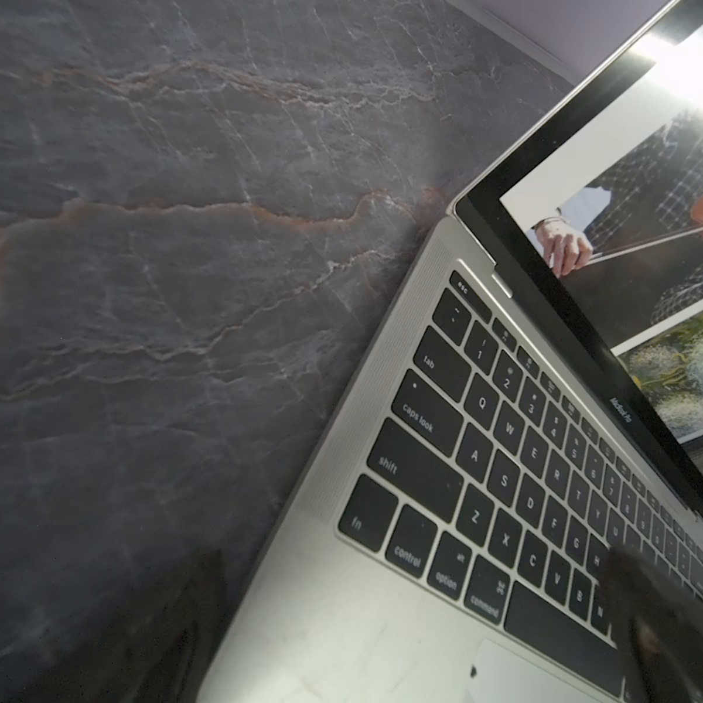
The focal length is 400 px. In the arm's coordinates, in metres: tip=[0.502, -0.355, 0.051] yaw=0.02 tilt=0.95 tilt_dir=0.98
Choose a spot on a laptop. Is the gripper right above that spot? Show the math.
Laptop: pixel (353, 638)
Going straight down, the gripper lands at: (349, 552)
Gap right in the picture ≈ 0.003 m
Gap up in the picture ≈ -0.021 m
Picture right, in the arm's axes = (cos(yaw), sin(yaw)) = (cos(0.02), sin(0.02)) = (1.000, 0.020)
Picture up, in the arm's axes = (-sin(yaw), cos(yaw)) = (-0.020, 1.000)
Move = gap right * picture right + gap up * picture up = 0.003 * (1.000, 0.020) + (-0.021) * (-0.020, 1.000) = (0.003, -0.021) m
Target = tip + move = (0.502, -0.355) + (0.003, -0.021) = (0.505, -0.376) m
Length of the move = sqrt(0.003^2 + (-0.021)^2) = 0.021 m
Lined up (within 0.02 m)? 0.021 >= 0.02, so no
